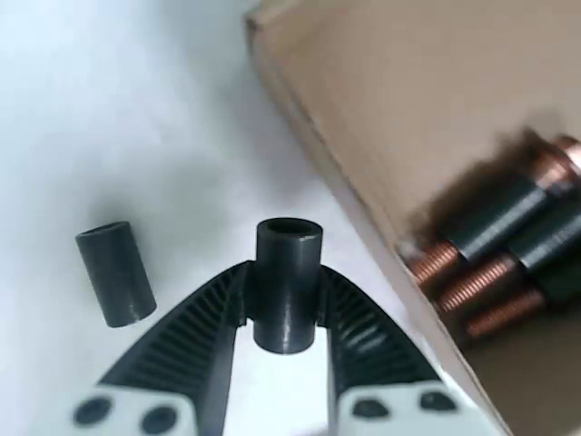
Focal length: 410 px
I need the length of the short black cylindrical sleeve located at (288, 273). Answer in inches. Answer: ~1.7 in
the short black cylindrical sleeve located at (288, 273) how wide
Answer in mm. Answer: ~20 mm
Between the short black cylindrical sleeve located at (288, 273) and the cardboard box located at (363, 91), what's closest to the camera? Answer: the short black cylindrical sleeve
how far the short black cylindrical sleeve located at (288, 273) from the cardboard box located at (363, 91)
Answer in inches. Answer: ~2.8 in
